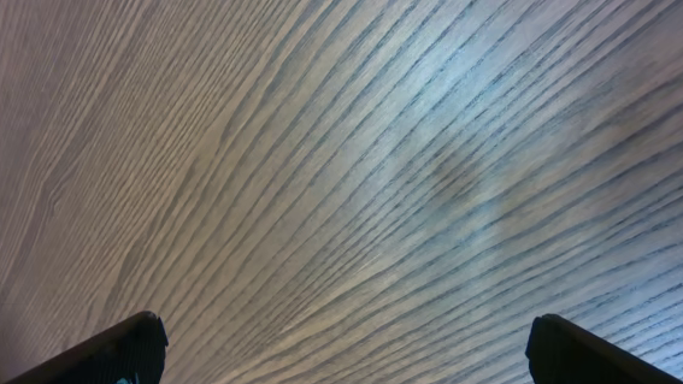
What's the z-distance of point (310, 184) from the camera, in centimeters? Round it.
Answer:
22
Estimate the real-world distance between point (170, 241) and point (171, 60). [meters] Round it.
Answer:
0.12
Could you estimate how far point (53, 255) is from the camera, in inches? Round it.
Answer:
14
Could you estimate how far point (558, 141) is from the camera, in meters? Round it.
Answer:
0.16
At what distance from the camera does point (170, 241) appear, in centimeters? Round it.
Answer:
28
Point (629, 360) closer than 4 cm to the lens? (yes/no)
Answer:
no
